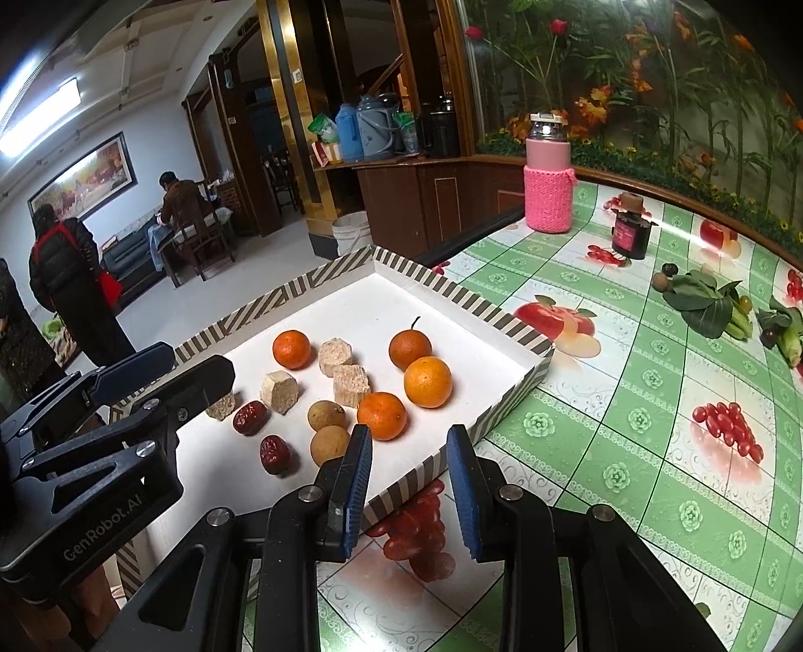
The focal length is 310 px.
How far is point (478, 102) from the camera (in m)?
1.003
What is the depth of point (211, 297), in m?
2.265
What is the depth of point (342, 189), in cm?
182.1
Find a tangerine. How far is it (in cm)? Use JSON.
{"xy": [291, 345], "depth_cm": 23.8}
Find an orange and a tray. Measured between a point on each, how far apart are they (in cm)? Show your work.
Orange: at (427, 379), depth ≈ 19.5 cm
Tray: at (366, 295), depth ≈ 31.4 cm
Gap across the image ≈ 9.4 cm
Depth gap = 31.4 - 19.5 = 11.9 cm
Total distance = sqrt(gap across the image^2 + depth gap^2) = sqrt(9.4^2 + 11.9^2) = 15.2 cm
